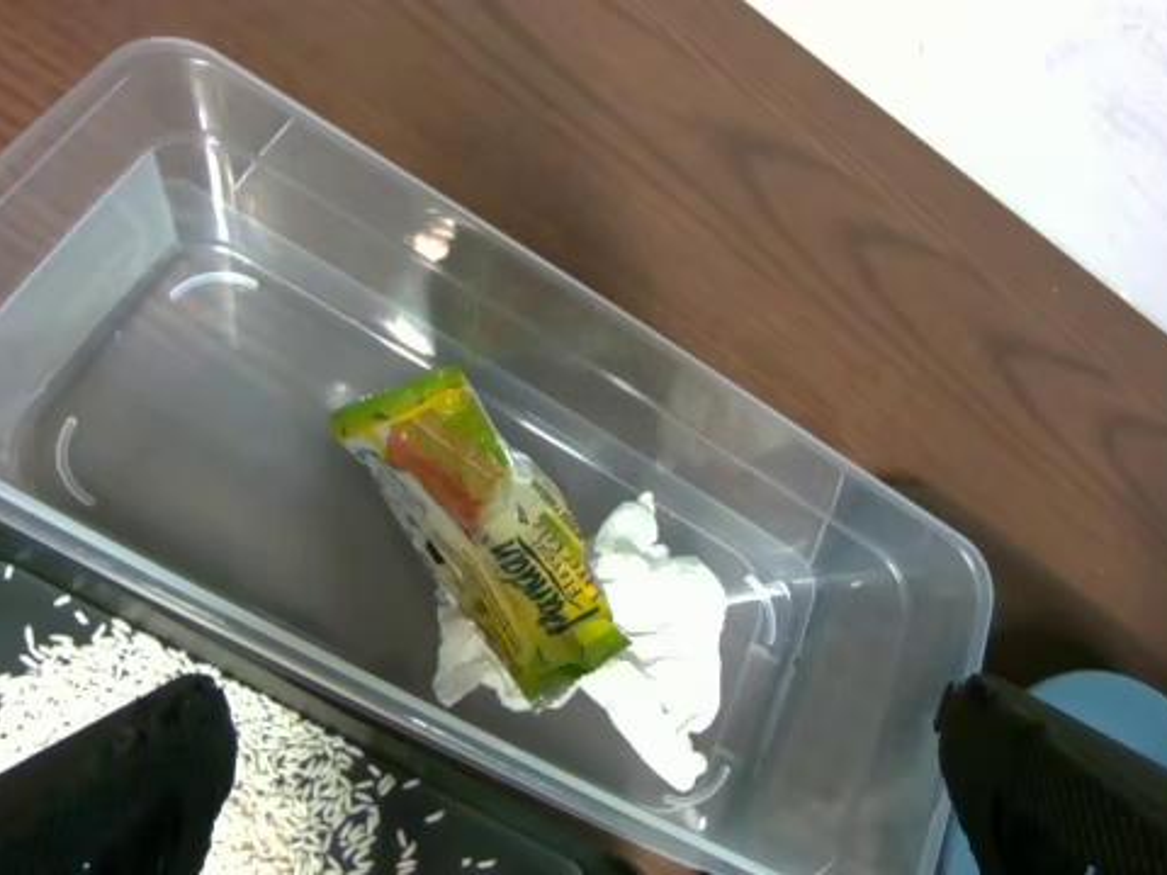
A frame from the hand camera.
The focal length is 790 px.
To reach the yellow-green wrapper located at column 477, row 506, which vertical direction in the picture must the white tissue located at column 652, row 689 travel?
up
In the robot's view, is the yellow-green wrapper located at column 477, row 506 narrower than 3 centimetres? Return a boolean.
false
